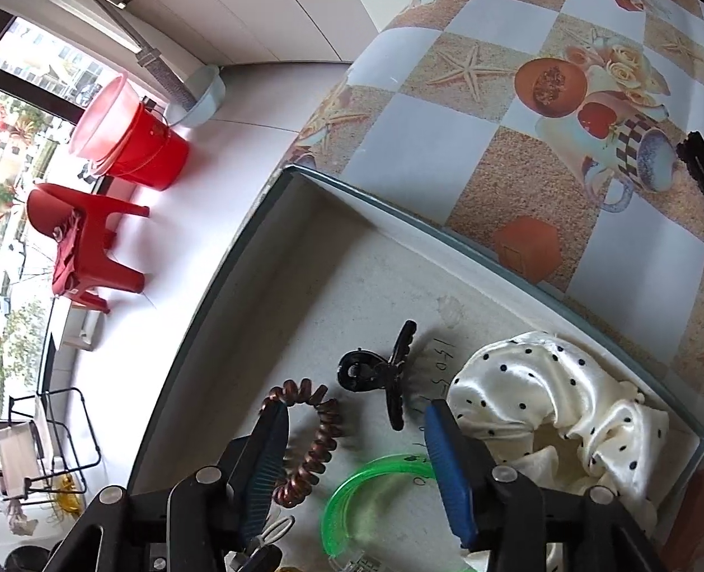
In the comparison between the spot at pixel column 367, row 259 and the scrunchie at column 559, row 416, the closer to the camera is the scrunchie at column 559, row 416.
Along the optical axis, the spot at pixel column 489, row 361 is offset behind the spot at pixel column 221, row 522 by 0.06 meters.
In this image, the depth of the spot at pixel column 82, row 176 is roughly 1.36 meters.
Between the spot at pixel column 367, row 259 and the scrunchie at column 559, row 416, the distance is 0.11 meters.
